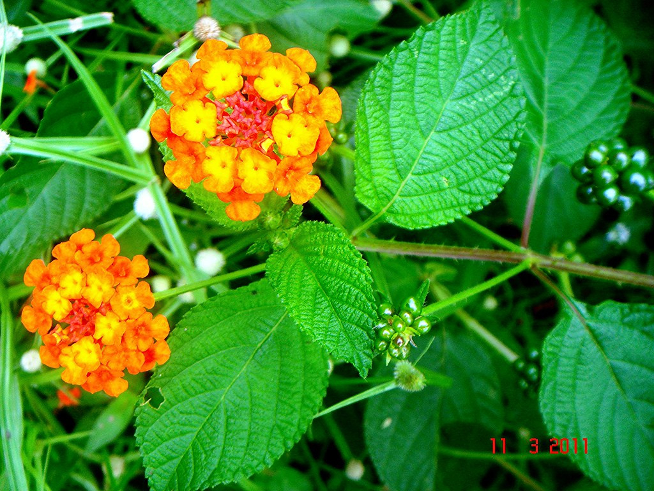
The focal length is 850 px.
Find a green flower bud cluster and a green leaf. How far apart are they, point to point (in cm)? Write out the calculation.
Green flower bud cluster: pixel (399, 328), depth ≈ 17.4 cm
Green leaf: pixel (327, 291), depth ≈ 17.5 cm
Offset across the image ≈ 1.6 cm
Depth offset = 17.5 - 17.4 = 0.1 cm
Distance = sqrt(offset across the image^2 + depth offset^2) = sqrt(1.6^2 + 0.1^2) = 1.6 cm
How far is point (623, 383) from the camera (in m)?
0.199
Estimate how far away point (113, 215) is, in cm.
22.5
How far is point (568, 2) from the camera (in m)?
0.227
